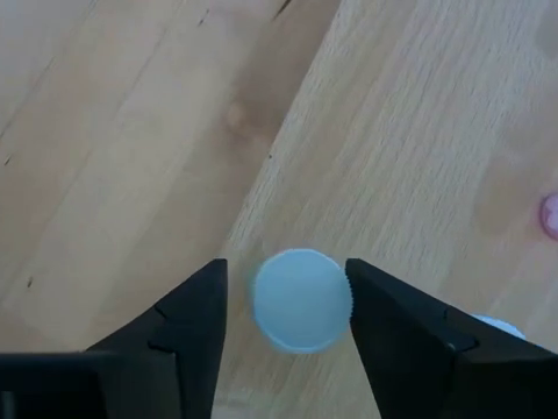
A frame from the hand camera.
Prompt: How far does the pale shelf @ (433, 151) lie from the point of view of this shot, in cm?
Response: 18.0 cm

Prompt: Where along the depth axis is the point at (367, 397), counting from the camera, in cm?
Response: 16.1 cm

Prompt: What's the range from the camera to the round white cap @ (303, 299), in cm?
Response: 9.2 cm

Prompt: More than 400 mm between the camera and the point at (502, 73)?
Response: No

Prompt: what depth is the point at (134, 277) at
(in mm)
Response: 195 mm

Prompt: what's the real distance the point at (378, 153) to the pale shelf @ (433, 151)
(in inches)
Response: 1.0 in

